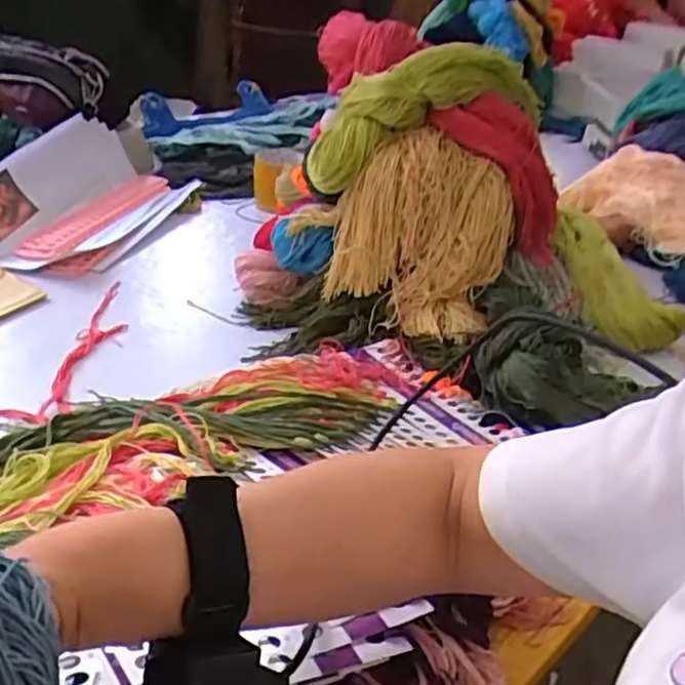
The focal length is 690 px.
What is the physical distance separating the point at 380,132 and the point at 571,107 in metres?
1.67

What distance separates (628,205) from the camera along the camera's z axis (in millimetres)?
1090

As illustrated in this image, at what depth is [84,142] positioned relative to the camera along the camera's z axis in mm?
1109

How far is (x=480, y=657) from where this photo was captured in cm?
43.8

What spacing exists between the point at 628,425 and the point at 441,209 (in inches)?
19.60

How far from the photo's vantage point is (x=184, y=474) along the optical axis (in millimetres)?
505

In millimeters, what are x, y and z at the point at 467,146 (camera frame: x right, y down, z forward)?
(146, -229, 811)

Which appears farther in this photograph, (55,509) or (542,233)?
(542,233)

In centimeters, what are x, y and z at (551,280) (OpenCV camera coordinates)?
(25.7, -7.6, 85.4)

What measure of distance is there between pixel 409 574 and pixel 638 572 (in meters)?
0.10

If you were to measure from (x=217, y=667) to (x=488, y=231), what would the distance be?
1.951ft

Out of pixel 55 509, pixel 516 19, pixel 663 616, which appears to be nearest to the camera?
pixel 663 616

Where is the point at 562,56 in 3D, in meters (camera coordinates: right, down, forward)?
(0.696, -0.904, 2.196)

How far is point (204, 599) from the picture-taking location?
0.27 meters

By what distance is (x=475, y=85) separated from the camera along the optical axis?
81.6 centimetres

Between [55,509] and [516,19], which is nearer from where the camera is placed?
[55,509]

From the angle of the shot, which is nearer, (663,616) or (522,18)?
(663,616)

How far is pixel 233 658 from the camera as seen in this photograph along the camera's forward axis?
275mm

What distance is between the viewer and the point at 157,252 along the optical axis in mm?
977

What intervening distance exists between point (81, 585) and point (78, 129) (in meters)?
1.01

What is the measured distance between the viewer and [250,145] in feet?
4.45

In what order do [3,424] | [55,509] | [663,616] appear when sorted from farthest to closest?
[3,424] → [55,509] → [663,616]

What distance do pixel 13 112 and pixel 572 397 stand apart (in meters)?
1.01
